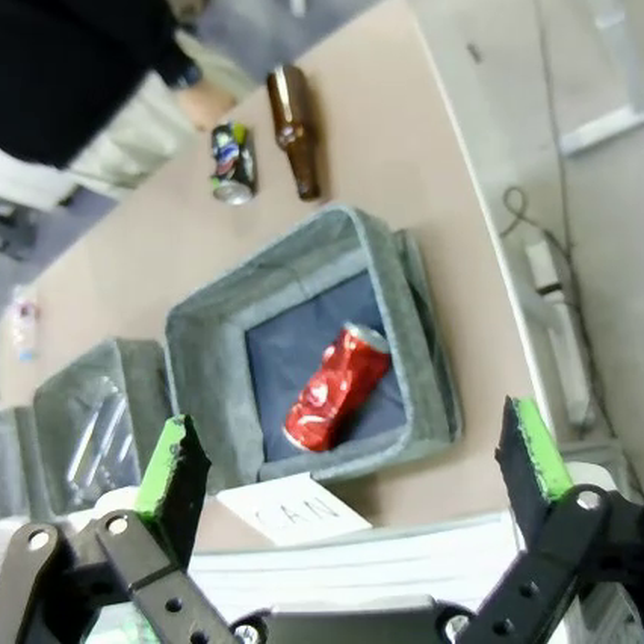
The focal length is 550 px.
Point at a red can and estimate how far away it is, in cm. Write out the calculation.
Location: (356, 363)
Endpoints: (295, 444), (376, 332)
Span in the image = √((376 − 295)² + (444 − 332)²) = 138 px
True span ≈ 13.4 cm
Distance from the camera = focal length × true span / span in the image = 550 × 13.4 / 138 = 53.4 cm
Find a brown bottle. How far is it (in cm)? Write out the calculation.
Location: (295, 126)
Endpoints: (275, 136), (316, 129)
Span in the image = √((316 − 275)² + (136 − 129)²) = 42 px
True span ≈ 4.9 cm
Distance from the camera = focal length × true span / span in the image = 550 × 4.9 / 42 = 64.2 cm
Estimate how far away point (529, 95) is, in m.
1.434
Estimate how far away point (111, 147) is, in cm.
98.5
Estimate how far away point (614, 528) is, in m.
0.092
